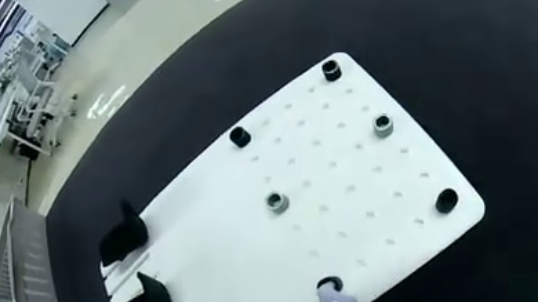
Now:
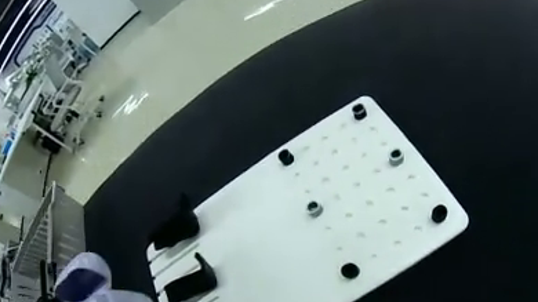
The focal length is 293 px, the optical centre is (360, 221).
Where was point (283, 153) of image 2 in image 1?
[236, 132]
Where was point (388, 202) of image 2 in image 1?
[375, 186]
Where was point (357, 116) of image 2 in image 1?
[330, 76]
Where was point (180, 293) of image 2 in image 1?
out of view
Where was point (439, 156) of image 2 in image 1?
[440, 122]
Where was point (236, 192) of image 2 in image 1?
[186, 186]
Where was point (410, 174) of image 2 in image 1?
[402, 147]
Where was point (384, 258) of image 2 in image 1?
[373, 265]
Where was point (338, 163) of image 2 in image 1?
[307, 139]
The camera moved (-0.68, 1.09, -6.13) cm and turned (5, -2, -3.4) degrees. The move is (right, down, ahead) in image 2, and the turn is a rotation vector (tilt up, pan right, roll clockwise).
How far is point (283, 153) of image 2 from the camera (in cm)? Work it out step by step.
Match in image 1: (236, 132)
Lens distortion: too large to triangulate
Estimated depth ≈ 25.3 cm
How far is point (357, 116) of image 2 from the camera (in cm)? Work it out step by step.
Match in image 1: (330, 76)
Lens distortion: too large to triangulate
Estimated depth ≈ 25.6 cm
